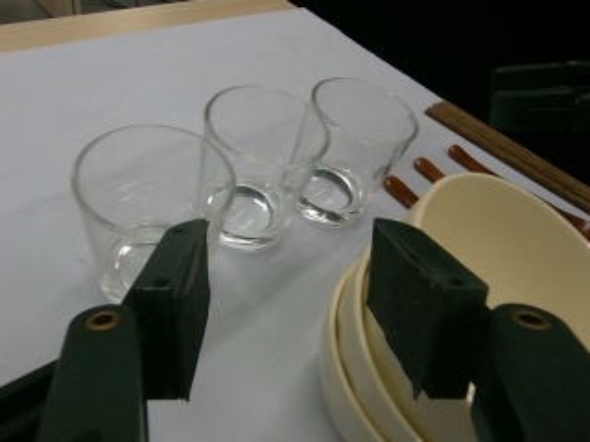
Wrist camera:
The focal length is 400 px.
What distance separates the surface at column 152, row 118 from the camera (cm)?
33.2
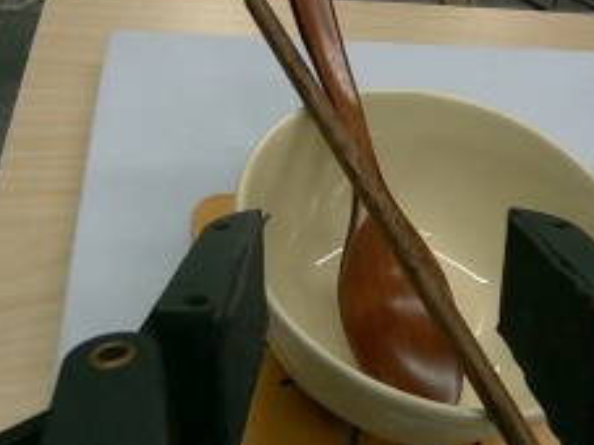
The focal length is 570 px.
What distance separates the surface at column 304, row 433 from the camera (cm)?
18.4
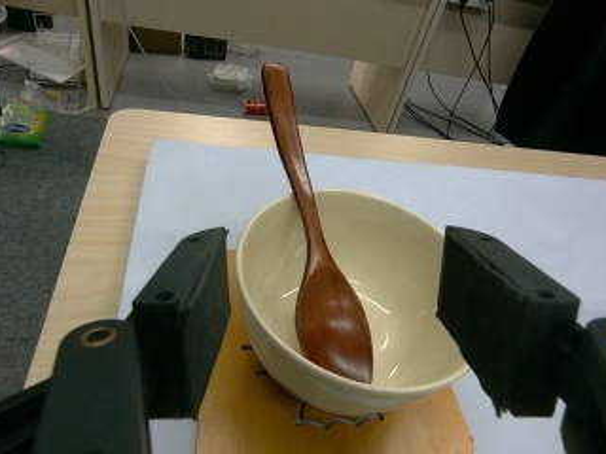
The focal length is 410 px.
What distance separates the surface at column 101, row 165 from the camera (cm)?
34.7
